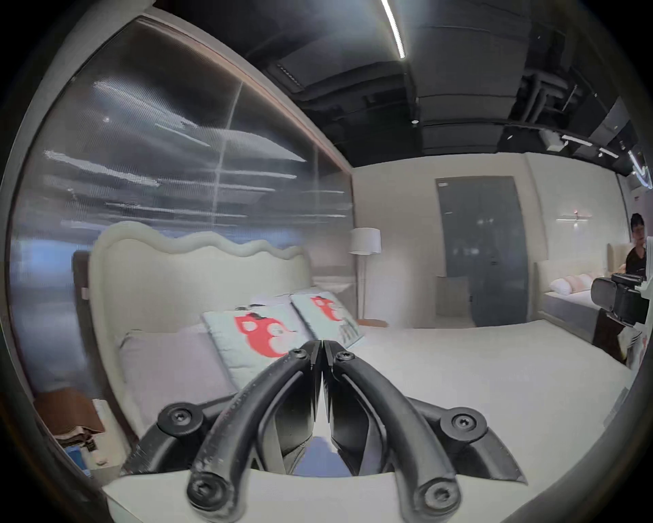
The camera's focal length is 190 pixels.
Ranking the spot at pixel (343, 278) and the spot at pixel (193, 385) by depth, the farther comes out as the spot at pixel (343, 278).
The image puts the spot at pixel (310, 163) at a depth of 1.99 m.
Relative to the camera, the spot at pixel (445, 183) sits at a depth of 2.49 m.
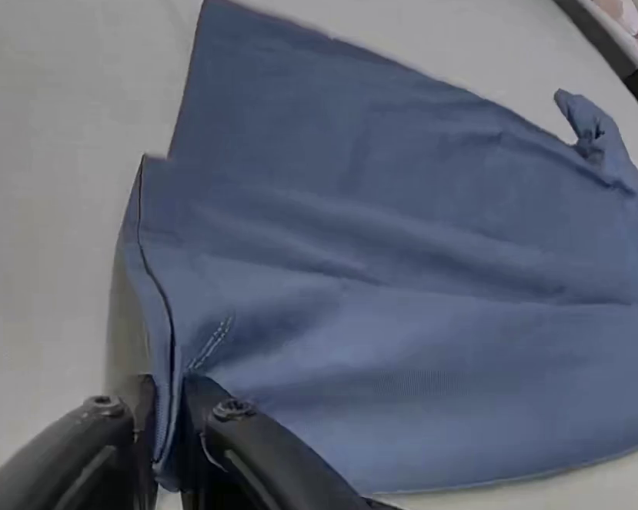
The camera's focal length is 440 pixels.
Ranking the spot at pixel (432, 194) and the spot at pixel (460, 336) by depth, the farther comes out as the spot at pixel (432, 194).
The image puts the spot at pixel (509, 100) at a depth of 0.44 m.
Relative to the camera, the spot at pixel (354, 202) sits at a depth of 0.23 m.
